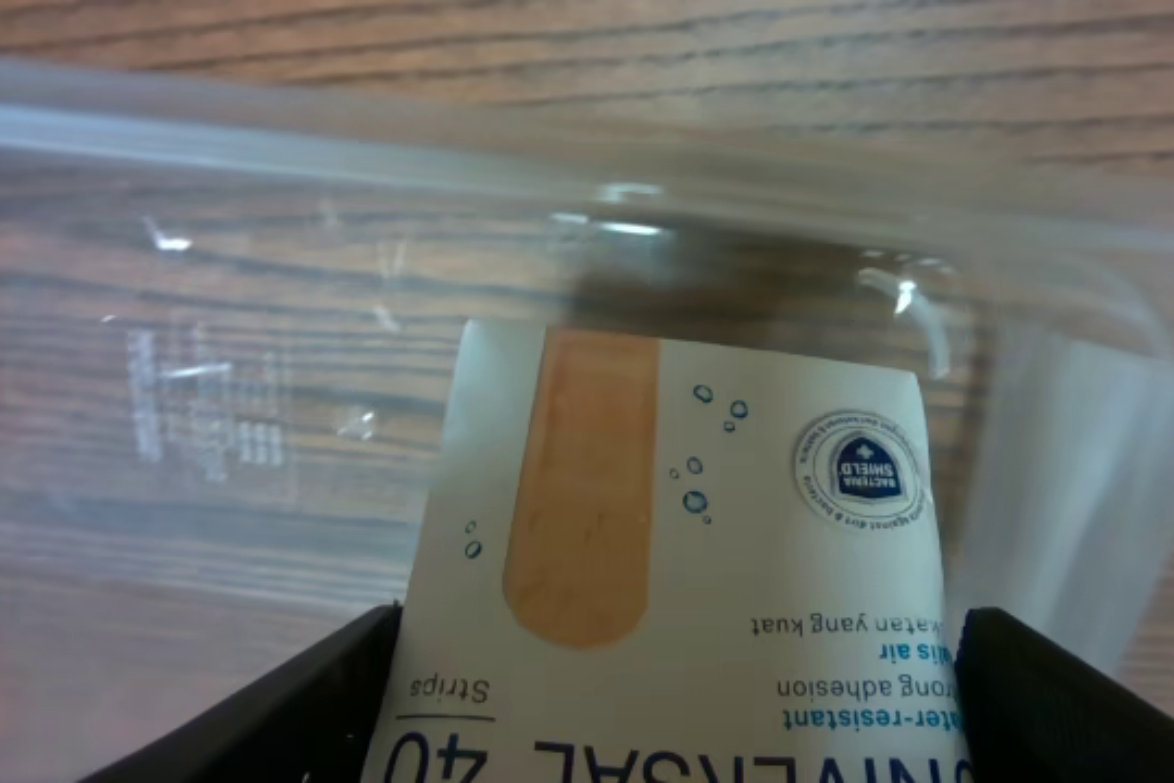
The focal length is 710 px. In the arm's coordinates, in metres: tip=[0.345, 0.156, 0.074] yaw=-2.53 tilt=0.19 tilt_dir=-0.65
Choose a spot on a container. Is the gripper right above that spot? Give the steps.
Container: pixel (257, 240)
Spot straight below the gripper: (676, 647)
Gap right in the picture: about -0.109 m
Gap up in the picture: about 0.050 m
Picture right, in the arm's axes = (cos(yaw), sin(yaw)) = (cos(-2.53), sin(-2.53)) = (-0.819, -0.574)
Picture up, in the arm's axes = (-sin(yaw), cos(yaw)) = (0.574, -0.819)
Move = gap right * picture right + gap up * picture up = -0.109 * (-0.819, -0.574) + 0.050 * (0.574, -0.819) = (0.118, 0.022) m
Goal = tip + move = (0.345, 0.156) + (0.118, 0.022) = (0.463, 0.178) m
Distance to move = sqrt(0.118^2 + 0.022^2) = 0.120 m
Lined up (within 0.02 m)? 0.120 >= 0.02, so no
